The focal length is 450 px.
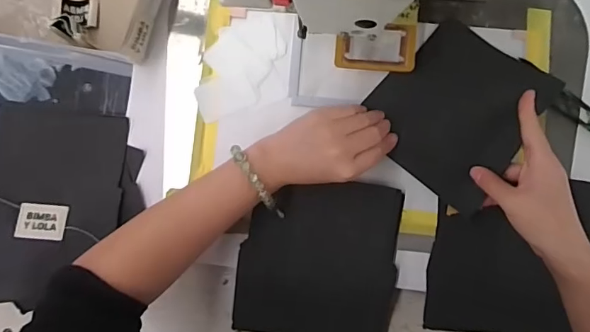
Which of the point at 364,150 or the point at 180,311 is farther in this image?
the point at 180,311

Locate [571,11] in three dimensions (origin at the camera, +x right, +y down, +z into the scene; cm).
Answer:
(29.1, -16.2, 46.0)

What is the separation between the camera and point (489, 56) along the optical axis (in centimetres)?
44.7

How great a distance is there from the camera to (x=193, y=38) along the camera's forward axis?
0.496 meters

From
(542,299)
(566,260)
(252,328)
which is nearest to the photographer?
(566,260)

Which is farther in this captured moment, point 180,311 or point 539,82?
point 180,311

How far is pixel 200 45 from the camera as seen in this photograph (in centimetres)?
49.5

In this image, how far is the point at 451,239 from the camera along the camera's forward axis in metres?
0.446

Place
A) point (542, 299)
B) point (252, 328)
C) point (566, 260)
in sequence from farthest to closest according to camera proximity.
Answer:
point (252, 328) > point (542, 299) > point (566, 260)

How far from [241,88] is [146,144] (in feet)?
0.384

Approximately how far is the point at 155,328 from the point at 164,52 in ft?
0.938

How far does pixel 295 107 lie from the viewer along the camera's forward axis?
47.9 centimetres

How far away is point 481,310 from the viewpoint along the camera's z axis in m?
0.436

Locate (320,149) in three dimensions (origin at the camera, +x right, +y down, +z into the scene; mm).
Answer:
(22, -14, 391)

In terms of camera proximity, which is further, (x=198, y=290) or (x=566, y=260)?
(x=198, y=290)

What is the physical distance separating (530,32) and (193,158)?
376 millimetres

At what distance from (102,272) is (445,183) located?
1.053ft

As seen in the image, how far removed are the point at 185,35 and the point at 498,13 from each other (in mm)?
332

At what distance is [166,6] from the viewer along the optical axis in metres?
0.503

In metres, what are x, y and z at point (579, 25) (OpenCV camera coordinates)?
(0.298, -0.148, 0.459)

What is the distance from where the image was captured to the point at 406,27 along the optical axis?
1.489ft

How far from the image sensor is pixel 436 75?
459 mm

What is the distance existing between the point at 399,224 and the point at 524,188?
125mm
